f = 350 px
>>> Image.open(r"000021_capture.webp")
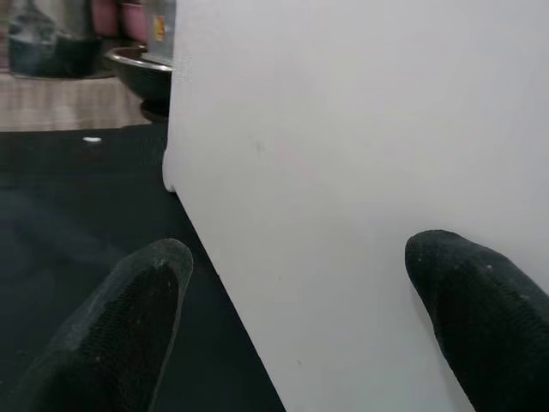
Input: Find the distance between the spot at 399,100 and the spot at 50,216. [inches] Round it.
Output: 15 inches.
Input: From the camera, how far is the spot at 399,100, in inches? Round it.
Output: 5 inches.
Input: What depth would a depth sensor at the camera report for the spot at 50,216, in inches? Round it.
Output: 14 inches.
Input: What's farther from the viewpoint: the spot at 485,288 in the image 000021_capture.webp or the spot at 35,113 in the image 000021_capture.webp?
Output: The spot at 35,113 in the image 000021_capture.webp.
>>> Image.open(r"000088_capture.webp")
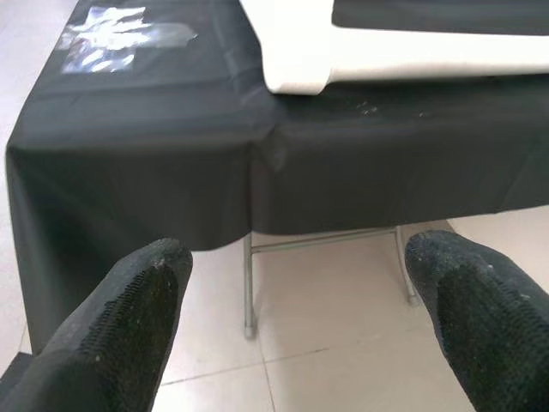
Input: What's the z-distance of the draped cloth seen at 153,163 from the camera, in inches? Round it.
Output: 10 inches.
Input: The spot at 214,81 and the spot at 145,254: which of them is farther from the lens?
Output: The spot at 214,81.
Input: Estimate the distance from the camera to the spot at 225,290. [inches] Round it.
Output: 37 inches.
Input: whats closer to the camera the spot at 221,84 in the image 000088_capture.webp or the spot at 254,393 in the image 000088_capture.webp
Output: The spot at 221,84 in the image 000088_capture.webp.
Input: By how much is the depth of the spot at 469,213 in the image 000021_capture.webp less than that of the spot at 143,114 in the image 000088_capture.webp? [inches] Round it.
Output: 6 inches.
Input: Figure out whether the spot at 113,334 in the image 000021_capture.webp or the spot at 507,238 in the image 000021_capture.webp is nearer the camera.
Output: The spot at 113,334 in the image 000021_capture.webp.
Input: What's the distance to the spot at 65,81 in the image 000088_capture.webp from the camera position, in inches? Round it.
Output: 11 inches.
